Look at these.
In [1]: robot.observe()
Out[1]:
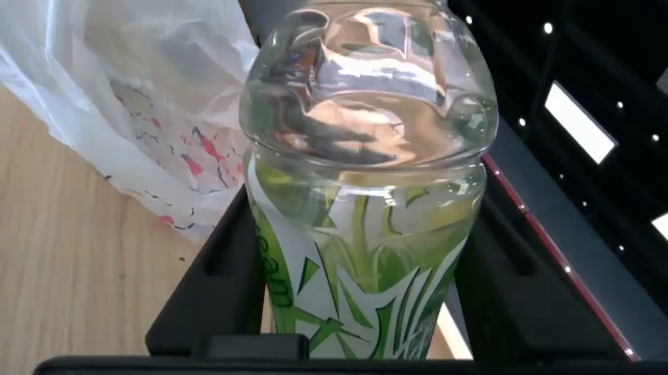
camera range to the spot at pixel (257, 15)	728mm
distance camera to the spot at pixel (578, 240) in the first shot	2000mm
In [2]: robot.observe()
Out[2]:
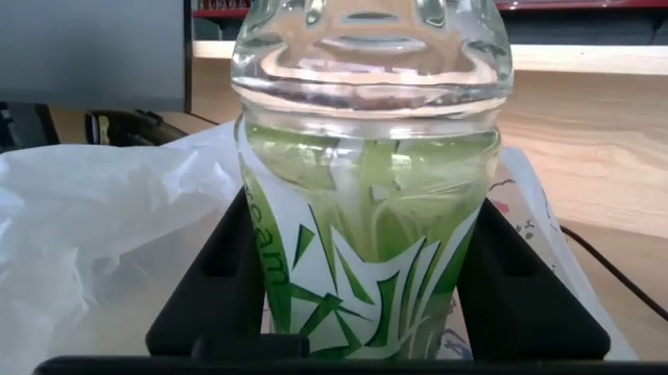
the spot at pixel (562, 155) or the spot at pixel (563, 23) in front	the spot at pixel (563, 23)
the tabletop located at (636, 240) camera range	370mm
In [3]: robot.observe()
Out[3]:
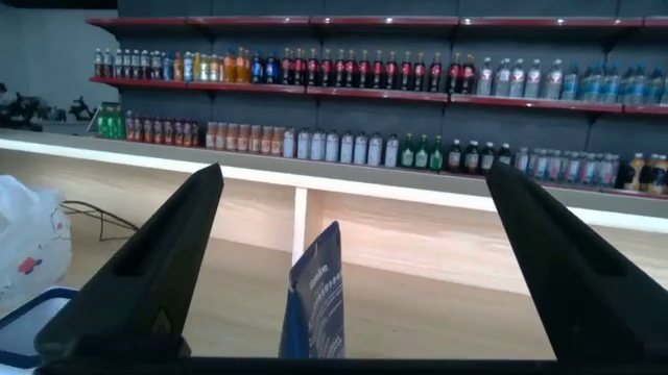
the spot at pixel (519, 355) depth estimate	420mm
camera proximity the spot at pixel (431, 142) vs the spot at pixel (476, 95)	the spot at pixel (476, 95)
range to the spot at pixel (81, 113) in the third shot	3164mm
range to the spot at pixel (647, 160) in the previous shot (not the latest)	365mm
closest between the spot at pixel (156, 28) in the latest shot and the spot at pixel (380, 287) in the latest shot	the spot at pixel (380, 287) in the latest shot
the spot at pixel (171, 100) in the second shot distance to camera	424mm
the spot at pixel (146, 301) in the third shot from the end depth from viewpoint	265mm
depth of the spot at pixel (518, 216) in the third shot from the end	1997mm
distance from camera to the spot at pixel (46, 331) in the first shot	194mm
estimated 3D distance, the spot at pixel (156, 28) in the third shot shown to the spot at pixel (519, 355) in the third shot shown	2512mm
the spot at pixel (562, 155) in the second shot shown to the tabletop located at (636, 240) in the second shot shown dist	117mm
